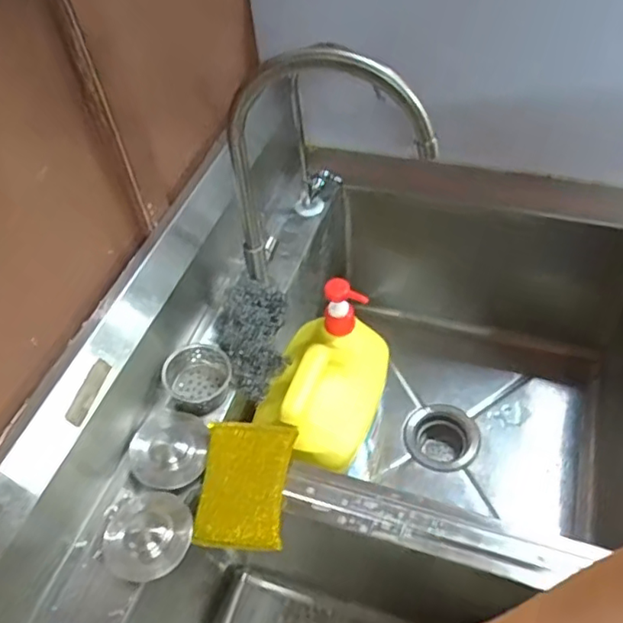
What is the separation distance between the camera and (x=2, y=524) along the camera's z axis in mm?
493

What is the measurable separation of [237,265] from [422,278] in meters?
0.35

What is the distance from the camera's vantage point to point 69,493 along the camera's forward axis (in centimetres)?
69.8

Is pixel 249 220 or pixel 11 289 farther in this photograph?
pixel 249 220

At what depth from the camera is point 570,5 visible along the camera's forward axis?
75.5 centimetres

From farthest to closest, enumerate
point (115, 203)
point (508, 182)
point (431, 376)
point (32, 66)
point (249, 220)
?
point (431, 376), point (508, 182), point (249, 220), point (115, 203), point (32, 66)

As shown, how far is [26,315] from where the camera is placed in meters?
0.55

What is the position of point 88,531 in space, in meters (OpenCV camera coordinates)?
(-0.221, 0.218, 0.600)

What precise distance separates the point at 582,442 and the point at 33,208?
0.80 metres

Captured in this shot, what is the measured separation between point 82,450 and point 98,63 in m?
0.40

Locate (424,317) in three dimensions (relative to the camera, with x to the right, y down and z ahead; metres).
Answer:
(0.198, 0.010, 1.060)

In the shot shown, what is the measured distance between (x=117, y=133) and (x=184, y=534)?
1.316ft

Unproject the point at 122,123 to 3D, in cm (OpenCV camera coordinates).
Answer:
(-18.6, -18.6, 59.8)

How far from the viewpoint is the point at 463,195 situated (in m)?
0.89

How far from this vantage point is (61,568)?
1.877 ft

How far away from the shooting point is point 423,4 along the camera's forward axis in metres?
0.90

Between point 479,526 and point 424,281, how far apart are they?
51.9cm

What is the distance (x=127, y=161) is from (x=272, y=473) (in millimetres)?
347

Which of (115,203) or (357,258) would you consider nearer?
(115,203)

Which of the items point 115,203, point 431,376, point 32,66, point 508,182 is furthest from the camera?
point 431,376

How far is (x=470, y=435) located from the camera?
93.0cm

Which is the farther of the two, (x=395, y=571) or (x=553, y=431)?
(x=553, y=431)

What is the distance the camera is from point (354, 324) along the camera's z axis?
29.83 inches
